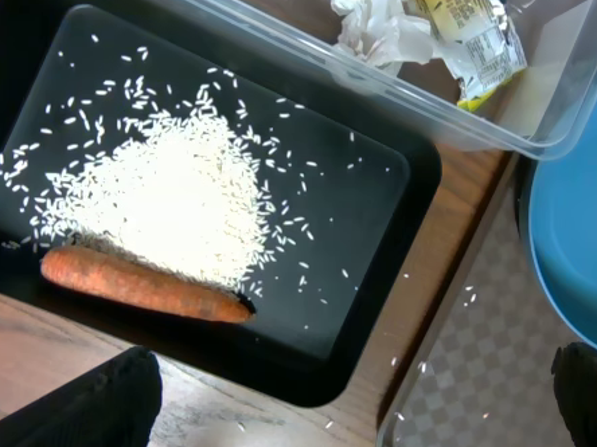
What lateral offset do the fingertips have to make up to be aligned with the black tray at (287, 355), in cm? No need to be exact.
5 to the left
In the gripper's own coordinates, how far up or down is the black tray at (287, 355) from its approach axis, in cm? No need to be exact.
15 down
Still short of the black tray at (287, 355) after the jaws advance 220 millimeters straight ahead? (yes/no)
No.
